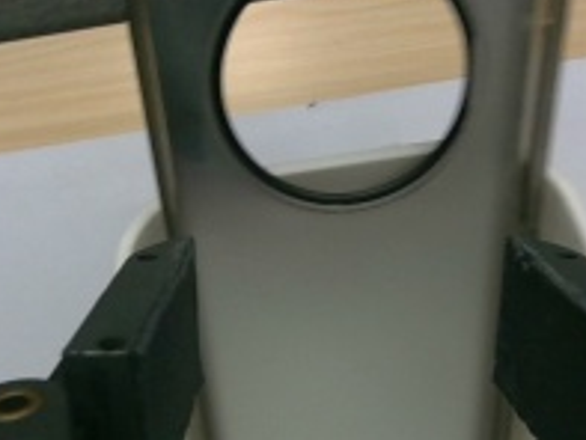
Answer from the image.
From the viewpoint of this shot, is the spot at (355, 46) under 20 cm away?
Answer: Nope
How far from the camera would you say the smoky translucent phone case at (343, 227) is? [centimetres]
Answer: Around 14.2 cm
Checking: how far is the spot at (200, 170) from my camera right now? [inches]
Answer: Around 5.2 in
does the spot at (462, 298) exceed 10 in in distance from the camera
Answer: Nope
